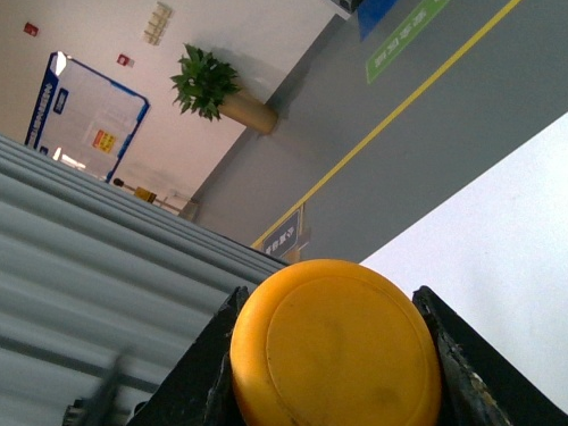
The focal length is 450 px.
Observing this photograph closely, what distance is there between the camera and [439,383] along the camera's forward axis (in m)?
0.079

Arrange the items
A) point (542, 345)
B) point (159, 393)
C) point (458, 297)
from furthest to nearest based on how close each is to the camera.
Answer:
point (458, 297)
point (542, 345)
point (159, 393)

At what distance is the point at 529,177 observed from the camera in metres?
0.484

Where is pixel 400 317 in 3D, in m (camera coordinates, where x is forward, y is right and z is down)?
(0.081, 0.021, 0.019)

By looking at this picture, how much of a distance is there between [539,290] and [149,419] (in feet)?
1.456

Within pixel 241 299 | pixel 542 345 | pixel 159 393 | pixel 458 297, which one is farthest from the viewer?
pixel 458 297

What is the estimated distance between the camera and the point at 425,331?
0.272 ft

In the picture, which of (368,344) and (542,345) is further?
(542,345)

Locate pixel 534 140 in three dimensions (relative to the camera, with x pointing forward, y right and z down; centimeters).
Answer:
(49.9, 27.9, -8.1)

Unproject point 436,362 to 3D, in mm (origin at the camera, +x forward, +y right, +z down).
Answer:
(80, 27, 26)

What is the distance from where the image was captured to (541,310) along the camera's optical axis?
0.413 m

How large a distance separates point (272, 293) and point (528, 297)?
424mm

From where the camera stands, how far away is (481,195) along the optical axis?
53.5cm

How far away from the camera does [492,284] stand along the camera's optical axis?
0.470m

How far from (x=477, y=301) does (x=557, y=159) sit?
0.168 metres

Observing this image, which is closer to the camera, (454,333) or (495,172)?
(454,333)

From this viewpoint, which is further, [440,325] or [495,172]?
[495,172]

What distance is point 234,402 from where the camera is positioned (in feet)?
0.271

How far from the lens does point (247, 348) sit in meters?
0.075

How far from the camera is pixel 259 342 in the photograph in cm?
7.5

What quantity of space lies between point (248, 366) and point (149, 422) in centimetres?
1.8

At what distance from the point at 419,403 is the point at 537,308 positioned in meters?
0.405
